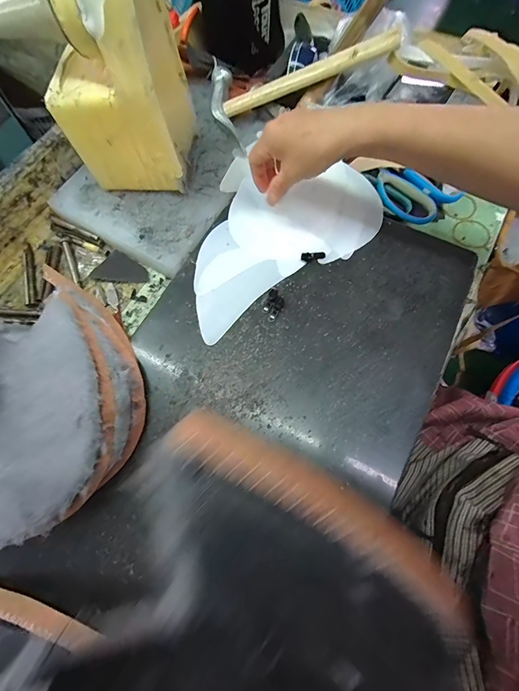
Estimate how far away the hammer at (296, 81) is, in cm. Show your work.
Opposite edges: (211, 109), (401, 29)
True span across the view ~ 26.0 cm
Span in the image = sqrt((401 - 211)**2 + (109 - 29)**2) = 206 px
Focal length ~ 330 px
Distance = focal length * true span / span in the image = 330 * 26.0 / 206 = 41.7 cm
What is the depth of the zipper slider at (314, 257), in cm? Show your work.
Opposite edges: (300, 257), (325, 256)
True span across the view ~ 2.9 cm
Span in the image = sqrt((325 - 300)**2 + (257 - 256)**2) = 25 px
Distance = focal length * true span / span in the image = 330 * 2.9 / 25 = 38.3 cm
